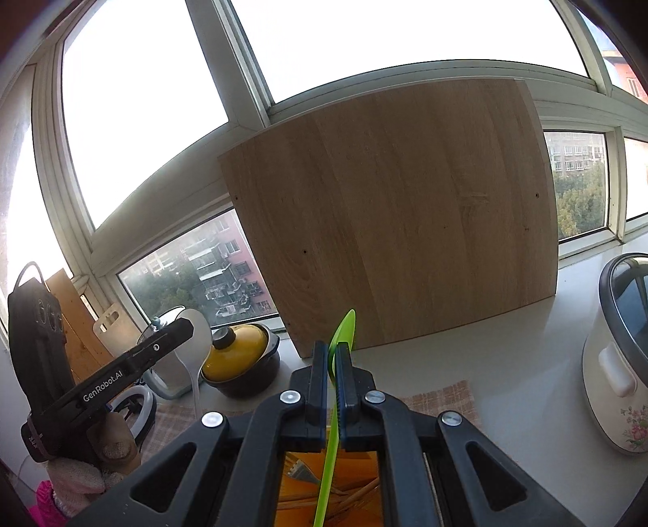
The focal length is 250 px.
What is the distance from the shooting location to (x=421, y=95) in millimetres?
266

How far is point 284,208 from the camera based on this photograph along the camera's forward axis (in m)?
0.371

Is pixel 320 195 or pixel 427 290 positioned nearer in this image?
pixel 320 195

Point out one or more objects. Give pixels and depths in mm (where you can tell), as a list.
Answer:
- fork (297, 471): 198 mm
- wooden board (396, 211): 347 mm
- green plastic spoon (345, 330): 130 mm
- worktop (506, 364): 296 mm
- rice cooker (620, 357)

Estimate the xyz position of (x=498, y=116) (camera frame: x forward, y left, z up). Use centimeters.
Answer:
(25.1, -26.7, 25.8)

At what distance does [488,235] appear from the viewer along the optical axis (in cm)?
33.4

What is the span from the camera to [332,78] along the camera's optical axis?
34.5cm

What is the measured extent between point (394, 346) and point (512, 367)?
0.715ft

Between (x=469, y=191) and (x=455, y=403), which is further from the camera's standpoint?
(x=469, y=191)

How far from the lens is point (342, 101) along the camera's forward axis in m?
0.292

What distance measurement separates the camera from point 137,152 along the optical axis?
403 millimetres

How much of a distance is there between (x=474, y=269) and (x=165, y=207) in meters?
0.607

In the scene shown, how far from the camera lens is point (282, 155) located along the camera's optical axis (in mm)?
337

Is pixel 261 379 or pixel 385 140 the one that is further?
pixel 261 379

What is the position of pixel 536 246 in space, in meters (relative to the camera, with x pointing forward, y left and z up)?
(0.320, -0.372, 0.063)

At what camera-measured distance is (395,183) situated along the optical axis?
33.0 cm

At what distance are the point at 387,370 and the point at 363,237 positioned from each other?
221mm

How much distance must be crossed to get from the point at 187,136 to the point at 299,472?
580 millimetres
